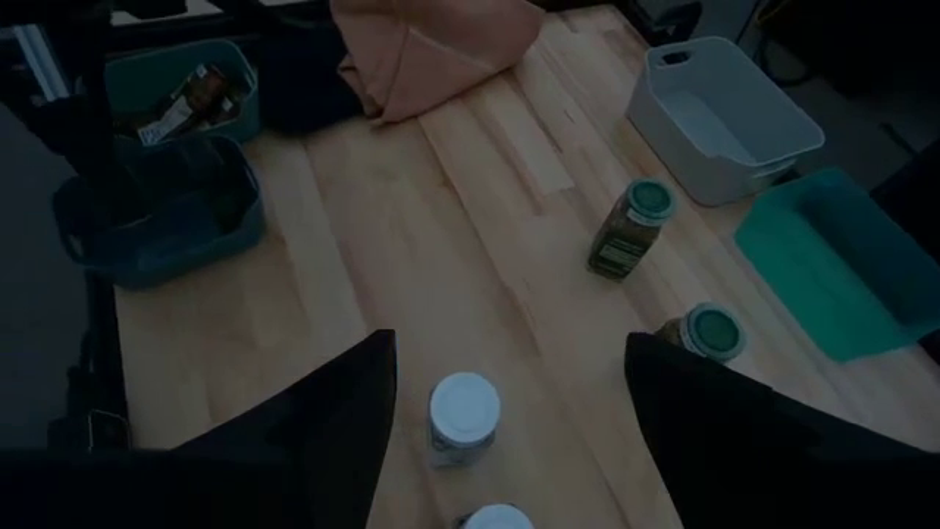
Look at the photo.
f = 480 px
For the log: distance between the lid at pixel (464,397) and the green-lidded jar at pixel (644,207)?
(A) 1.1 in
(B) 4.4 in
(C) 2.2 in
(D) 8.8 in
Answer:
D
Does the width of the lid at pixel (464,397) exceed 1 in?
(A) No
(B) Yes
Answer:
B
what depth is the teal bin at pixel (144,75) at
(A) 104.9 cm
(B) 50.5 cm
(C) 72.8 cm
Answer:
B
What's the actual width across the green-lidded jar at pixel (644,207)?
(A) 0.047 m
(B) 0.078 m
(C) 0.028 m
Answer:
A
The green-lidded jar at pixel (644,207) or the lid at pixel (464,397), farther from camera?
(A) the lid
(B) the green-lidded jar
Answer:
B
